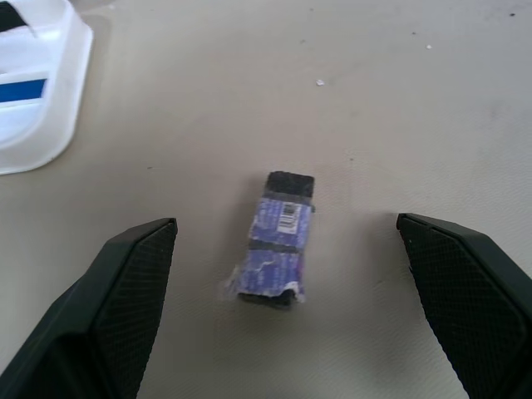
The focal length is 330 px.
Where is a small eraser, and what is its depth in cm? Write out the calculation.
Pixel: (279, 236)
Endpoints: (262, 303), (285, 172)
Size in the image = √((285 − 262)² + (303 − 172)²) = 133 px
Physical size ≈ 4.1 cm
Distance from the camera = focal length × physical size ÷ size in the image = 330 × 4.1 ÷ 133 = 10.2 cm
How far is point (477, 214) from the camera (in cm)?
10.7
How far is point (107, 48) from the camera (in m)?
0.165
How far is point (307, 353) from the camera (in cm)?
9.3
